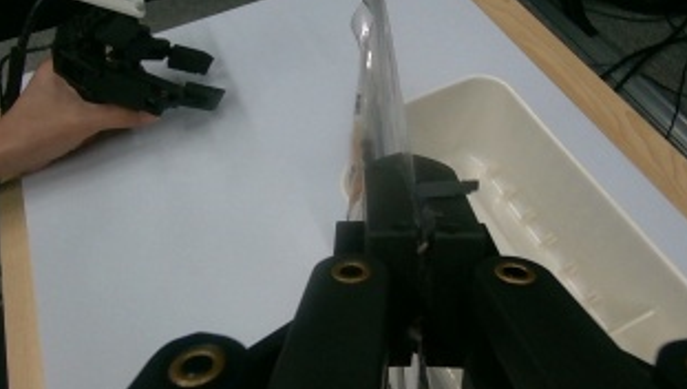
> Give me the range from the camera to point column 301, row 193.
42.0 centimeters
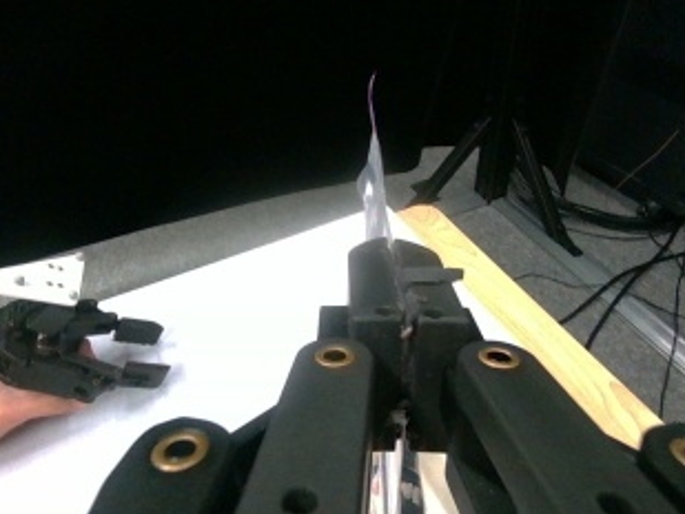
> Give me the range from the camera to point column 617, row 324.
122.0 centimeters
